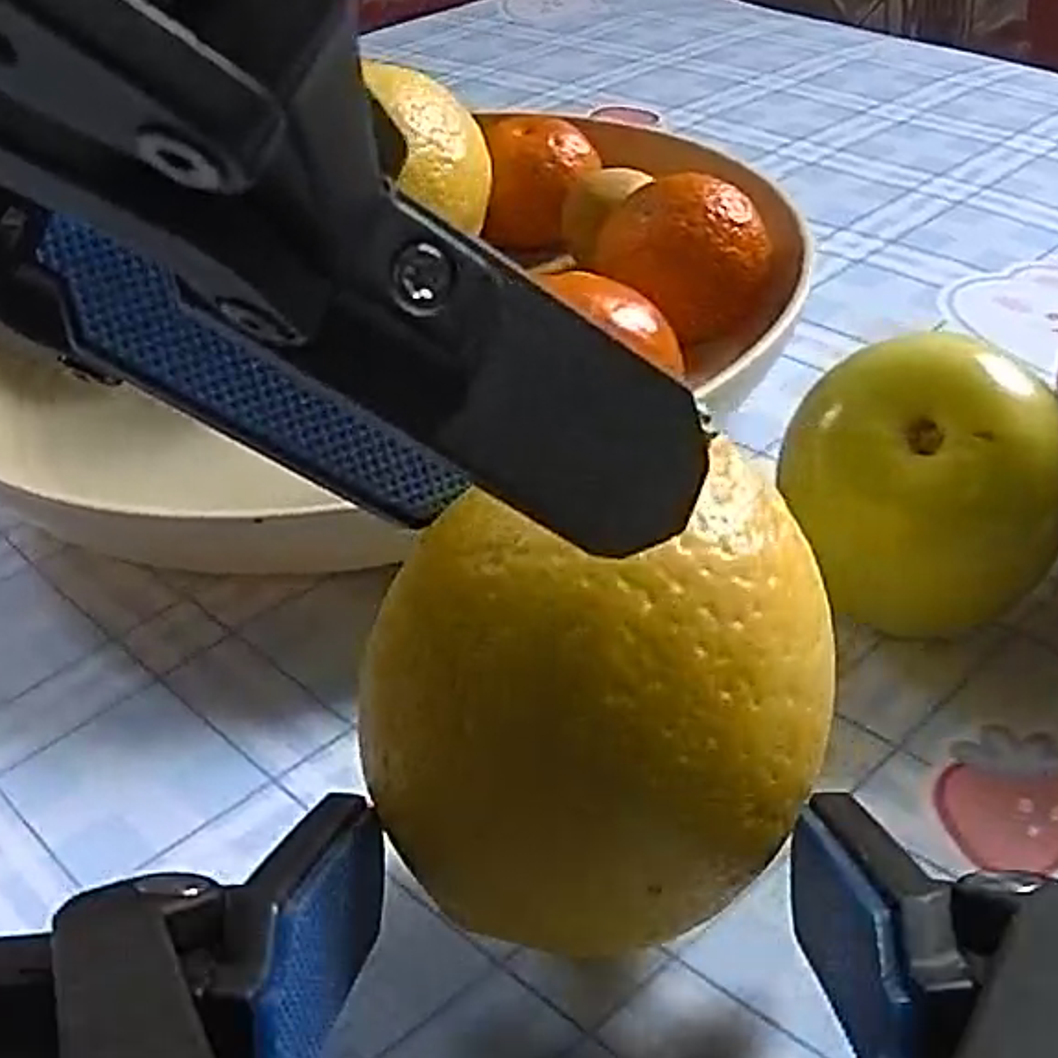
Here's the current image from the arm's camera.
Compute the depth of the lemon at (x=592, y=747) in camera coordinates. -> 12.4 cm
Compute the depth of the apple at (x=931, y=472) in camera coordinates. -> 19.5 cm
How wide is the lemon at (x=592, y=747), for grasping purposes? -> 4.8 cm
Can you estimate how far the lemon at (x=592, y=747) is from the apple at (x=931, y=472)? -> 9.0 cm
